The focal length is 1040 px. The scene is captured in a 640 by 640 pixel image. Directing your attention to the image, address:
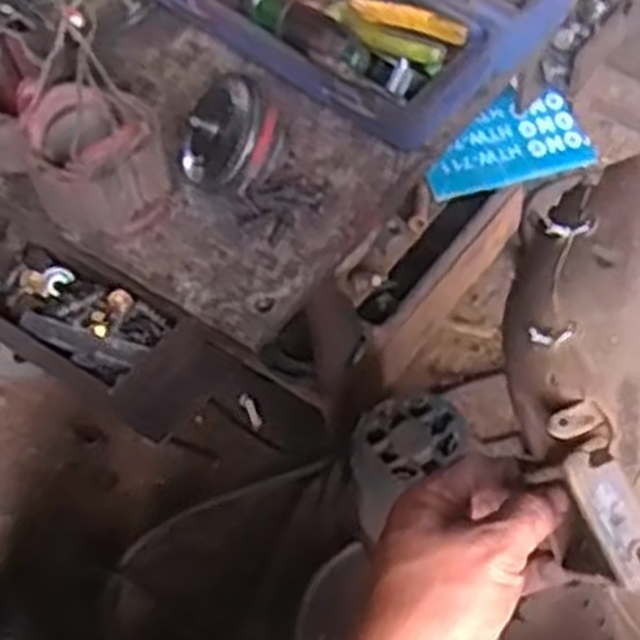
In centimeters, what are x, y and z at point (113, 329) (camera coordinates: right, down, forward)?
(-14.4, 0.9, 75.8)

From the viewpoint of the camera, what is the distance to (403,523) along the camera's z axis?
444mm

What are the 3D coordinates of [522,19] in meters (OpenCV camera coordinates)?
(0.155, -0.226, 0.796)

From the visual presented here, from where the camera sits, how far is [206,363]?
2.518 ft

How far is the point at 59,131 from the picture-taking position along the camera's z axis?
748mm

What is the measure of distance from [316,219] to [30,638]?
0.358 metres

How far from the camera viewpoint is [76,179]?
0.724 m

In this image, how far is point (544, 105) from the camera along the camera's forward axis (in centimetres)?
110.9

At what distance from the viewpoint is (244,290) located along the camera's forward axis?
748 millimetres

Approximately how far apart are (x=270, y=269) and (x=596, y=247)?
0.405m

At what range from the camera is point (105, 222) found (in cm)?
77.1

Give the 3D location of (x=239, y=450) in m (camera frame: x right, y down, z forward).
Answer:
(-0.076, 0.126, 1.001)

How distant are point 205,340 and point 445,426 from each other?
21.2cm

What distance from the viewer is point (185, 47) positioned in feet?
2.969

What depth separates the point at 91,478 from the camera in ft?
3.318

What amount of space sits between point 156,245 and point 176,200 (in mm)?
49
